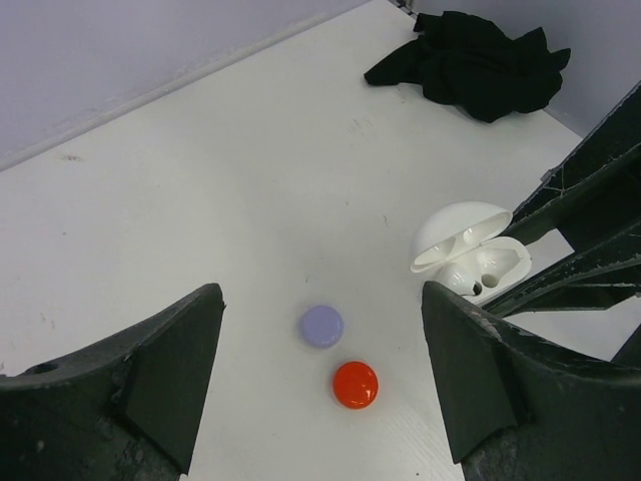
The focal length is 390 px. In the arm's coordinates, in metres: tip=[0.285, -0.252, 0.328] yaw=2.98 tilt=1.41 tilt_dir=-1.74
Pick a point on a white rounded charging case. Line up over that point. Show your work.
White rounded charging case: pixel (457, 251)
Going straight down, the gripper lands at: (309, 405)
Error right in the picture ≈ 0.056 m
Error up in the picture ≈ 0.017 m
Picture right, in the arm's axes = (cos(yaw), sin(yaw)) = (cos(2.98), sin(2.98)) = (-0.987, 0.161)
Picture up, in the arm's axes = (-sin(yaw), cos(yaw)) = (-0.161, -0.987)
Move = error right · picture right + error up · picture up = 0.056 · (-0.987, 0.161) + 0.017 · (-0.161, -0.987) = (-0.058, -0.008) m
Goal = tip + move = (0.285, -0.252) + (-0.058, -0.008) = (0.227, -0.260) m
Length of the move = √((-0.058)² + (-0.008)²) = 0.059 m
Lined up already (within 0.02 m)? 0.059 ≥ 0.02, so no
